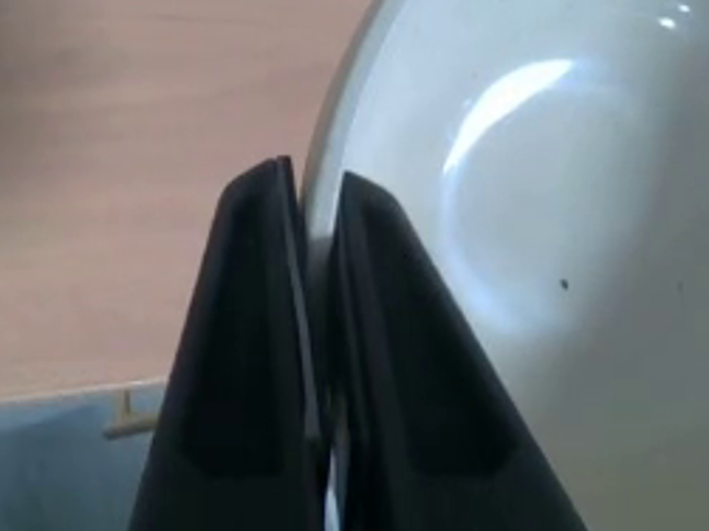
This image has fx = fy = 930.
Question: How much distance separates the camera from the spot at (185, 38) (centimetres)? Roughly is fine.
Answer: 28

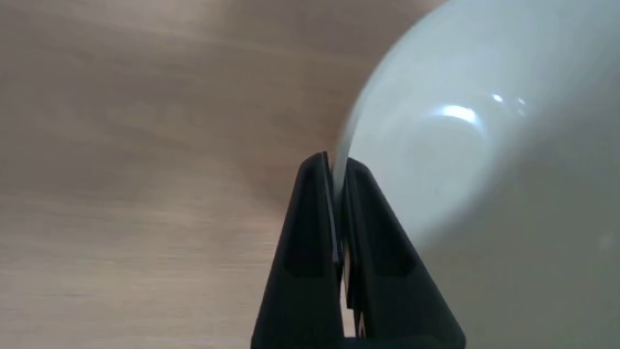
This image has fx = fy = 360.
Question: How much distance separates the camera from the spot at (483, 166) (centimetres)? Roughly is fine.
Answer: 16

